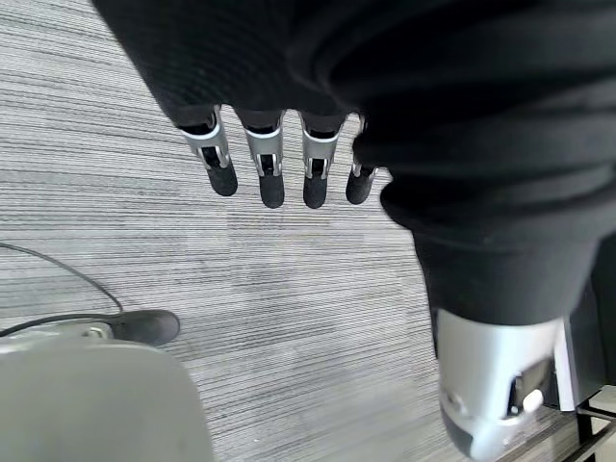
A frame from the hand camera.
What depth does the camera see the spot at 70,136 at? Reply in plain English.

Close to 20.5 inches.

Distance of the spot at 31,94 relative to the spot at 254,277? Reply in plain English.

Somewhere around 19.3 inches.

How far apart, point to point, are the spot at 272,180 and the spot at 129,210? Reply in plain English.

~19.3 inches

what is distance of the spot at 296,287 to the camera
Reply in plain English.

Close to 26.1 inches.

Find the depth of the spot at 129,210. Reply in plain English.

Somewhere near 21.5 inches.

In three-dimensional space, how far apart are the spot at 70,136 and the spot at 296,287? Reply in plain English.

Roughly 19.5 inches.

